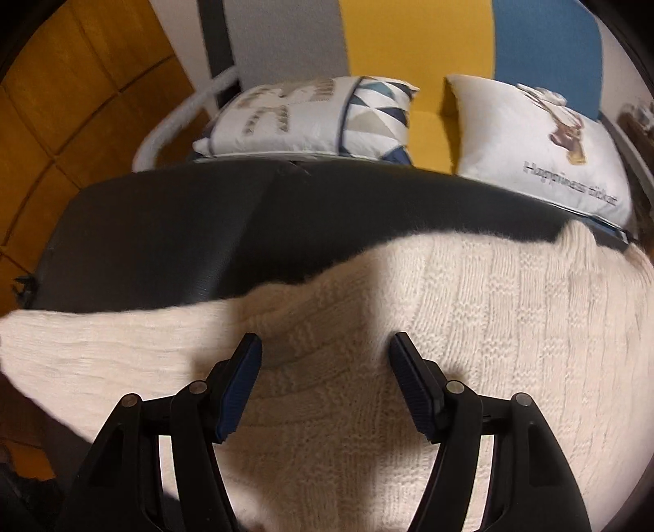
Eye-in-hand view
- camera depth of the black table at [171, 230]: 211 millimeters
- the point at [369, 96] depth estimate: 412 millimeters
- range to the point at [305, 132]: 426 millimeters
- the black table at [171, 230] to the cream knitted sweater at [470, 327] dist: 260 millimeters
